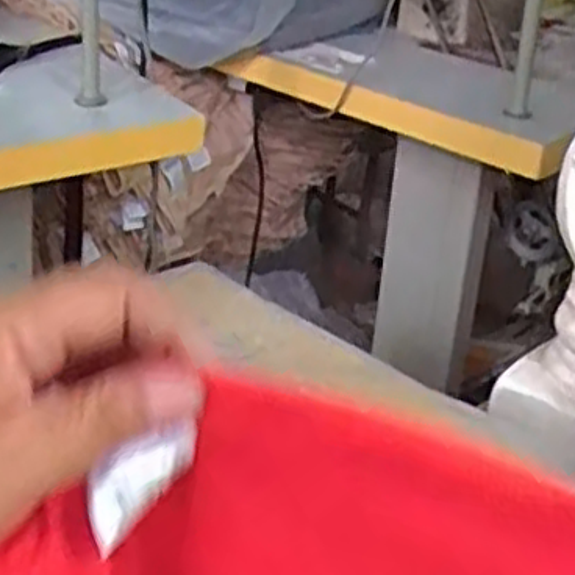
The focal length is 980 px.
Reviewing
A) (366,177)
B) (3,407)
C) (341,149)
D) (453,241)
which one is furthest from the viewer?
(366,177)

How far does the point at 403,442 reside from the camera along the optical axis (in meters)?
0.233

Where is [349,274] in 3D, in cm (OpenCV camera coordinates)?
(13.6, -3.0, 220.1)

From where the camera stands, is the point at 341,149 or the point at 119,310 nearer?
the point at 119,310

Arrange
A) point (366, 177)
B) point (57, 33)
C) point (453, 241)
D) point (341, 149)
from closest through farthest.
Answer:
point (57, 33), point (453, 241), point (341, 149), point (366, 177)

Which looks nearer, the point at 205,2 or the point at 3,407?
the point at 3,407

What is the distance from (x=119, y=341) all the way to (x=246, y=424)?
0.131 feet

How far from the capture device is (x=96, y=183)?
3.858ft

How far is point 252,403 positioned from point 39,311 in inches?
2.32

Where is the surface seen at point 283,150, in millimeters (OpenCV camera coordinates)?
(-6, -205, 1466)

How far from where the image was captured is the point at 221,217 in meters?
1.531

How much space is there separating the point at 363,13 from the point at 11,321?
1096 mm

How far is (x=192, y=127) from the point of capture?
90.7cm

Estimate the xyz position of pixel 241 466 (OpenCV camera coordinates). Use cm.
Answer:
(-1.2, 4.7, 26.3)

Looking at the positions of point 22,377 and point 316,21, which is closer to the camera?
point 22,377

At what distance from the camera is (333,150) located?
1512 mm

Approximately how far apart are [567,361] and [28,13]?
0.741 m

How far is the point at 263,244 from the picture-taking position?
1.553 metres

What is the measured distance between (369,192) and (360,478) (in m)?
1.849

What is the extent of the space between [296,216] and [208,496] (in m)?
1.340

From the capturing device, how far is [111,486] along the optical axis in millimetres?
261

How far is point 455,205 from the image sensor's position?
113.4cm

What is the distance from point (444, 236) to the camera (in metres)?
1.174
